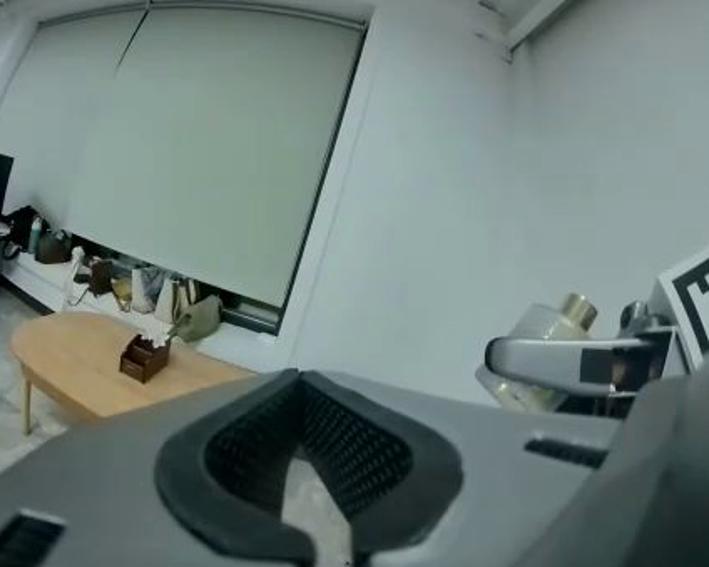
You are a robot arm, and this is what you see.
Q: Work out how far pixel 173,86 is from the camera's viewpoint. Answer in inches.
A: 42.9 inches
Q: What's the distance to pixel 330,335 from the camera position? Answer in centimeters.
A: 132.6 centimeters
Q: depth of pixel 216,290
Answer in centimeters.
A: 144.1 centimeters
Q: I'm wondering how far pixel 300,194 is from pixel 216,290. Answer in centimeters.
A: 80.1 centimeters
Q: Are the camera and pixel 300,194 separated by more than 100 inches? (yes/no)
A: No
